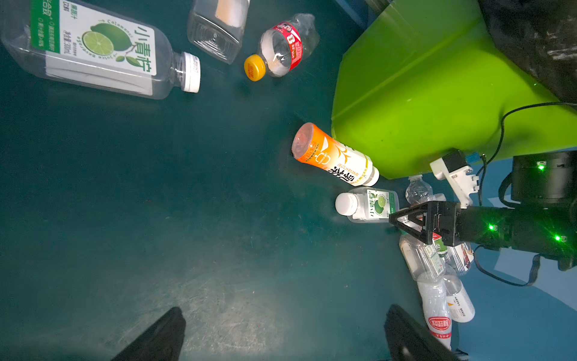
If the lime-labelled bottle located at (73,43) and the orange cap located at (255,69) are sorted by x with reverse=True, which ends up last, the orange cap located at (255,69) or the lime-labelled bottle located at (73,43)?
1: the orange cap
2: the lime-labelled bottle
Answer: 2
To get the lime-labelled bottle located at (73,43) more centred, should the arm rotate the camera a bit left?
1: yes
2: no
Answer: 1
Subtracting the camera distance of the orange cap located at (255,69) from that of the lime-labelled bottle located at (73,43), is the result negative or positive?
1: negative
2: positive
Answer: 1
